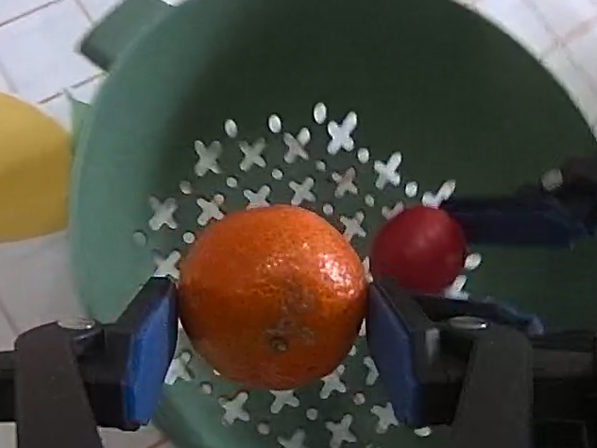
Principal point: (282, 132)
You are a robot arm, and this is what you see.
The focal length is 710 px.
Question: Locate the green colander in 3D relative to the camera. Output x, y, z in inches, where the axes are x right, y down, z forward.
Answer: (4.0, -0.4, 11.1)

